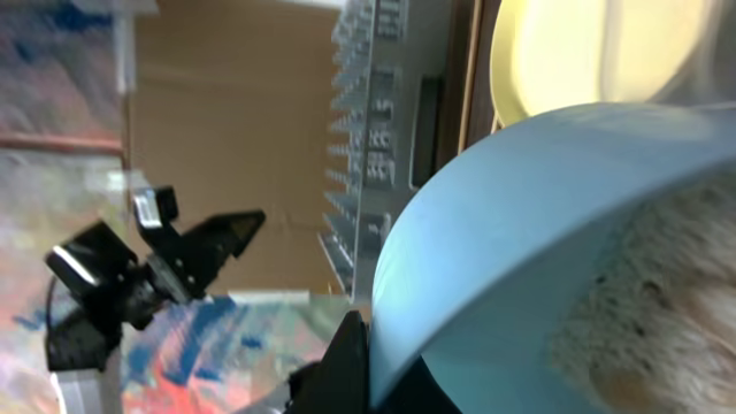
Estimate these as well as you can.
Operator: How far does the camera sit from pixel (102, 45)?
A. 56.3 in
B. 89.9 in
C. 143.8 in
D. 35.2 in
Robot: D.
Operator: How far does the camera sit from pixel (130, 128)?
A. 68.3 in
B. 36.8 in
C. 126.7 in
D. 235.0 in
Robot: B.
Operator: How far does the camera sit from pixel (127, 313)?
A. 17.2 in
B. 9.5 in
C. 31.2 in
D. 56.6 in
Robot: A.
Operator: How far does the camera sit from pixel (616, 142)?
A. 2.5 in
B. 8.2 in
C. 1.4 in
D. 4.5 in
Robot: A.
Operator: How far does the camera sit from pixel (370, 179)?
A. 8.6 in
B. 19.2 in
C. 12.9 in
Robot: B.
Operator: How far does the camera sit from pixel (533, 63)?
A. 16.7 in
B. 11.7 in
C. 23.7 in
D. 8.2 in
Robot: B.
